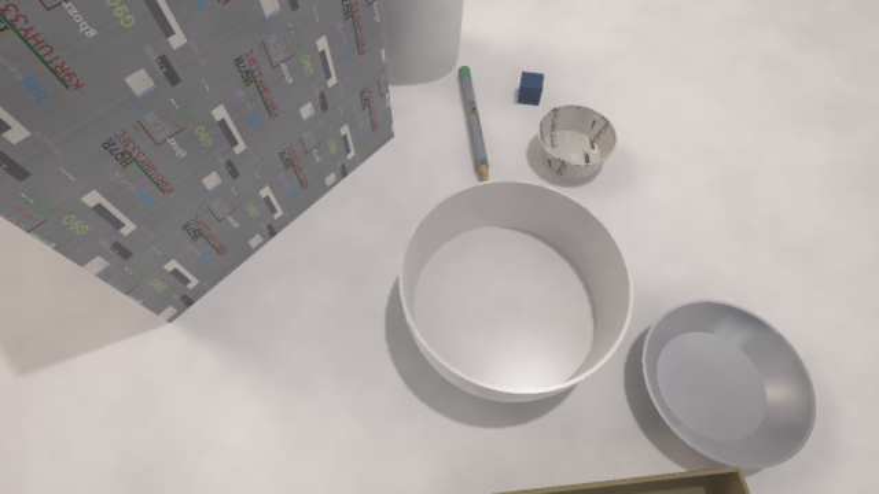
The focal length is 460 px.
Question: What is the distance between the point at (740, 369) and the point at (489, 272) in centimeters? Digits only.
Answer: 17

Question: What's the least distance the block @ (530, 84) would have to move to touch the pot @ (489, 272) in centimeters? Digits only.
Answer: 13

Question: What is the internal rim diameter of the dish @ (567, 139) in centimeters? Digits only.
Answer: 6

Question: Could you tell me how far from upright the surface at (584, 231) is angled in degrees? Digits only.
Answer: 3

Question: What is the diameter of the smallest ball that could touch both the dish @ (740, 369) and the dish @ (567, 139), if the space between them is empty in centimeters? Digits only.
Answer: 12

